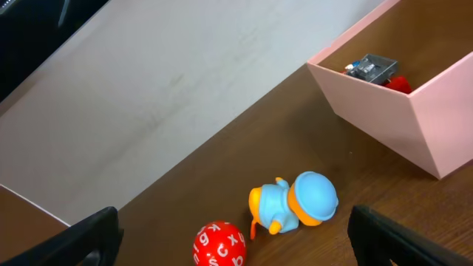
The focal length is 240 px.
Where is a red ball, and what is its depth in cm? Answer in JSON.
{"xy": [220, 244], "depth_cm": 26.4}
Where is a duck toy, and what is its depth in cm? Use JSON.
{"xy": [296, 203], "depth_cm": 25.9}
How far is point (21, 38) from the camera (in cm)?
50.5
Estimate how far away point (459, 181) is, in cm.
21.3
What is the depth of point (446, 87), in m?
0.18
